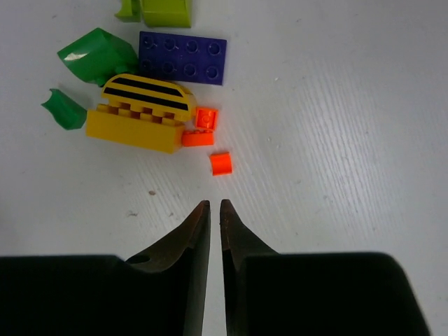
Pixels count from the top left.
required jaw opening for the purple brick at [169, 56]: 3.0 cm
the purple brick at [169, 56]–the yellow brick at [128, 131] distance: 6.1 cm
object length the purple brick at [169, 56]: 6.2 cm
